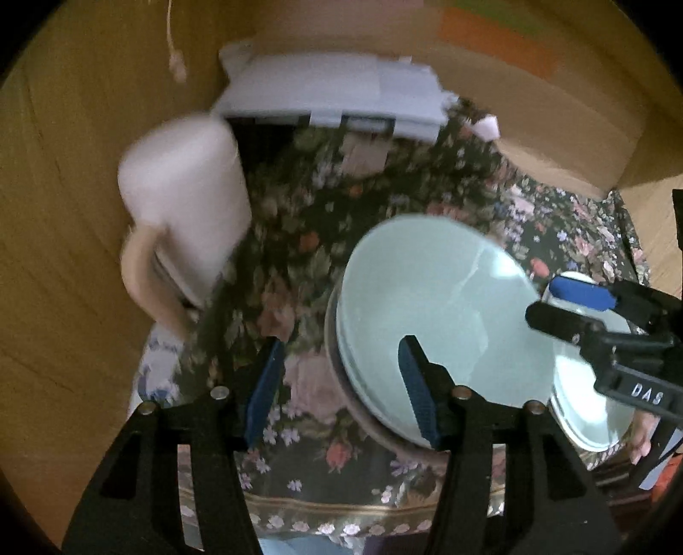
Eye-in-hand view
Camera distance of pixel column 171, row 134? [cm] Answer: 11.4 cm
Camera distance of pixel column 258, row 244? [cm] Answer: 18.5 cm
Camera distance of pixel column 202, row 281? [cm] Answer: 16.3 cm
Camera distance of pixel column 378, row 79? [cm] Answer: 19.5 cm
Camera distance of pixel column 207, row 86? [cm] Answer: 17.4 cm
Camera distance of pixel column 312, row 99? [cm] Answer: 18.2 cm
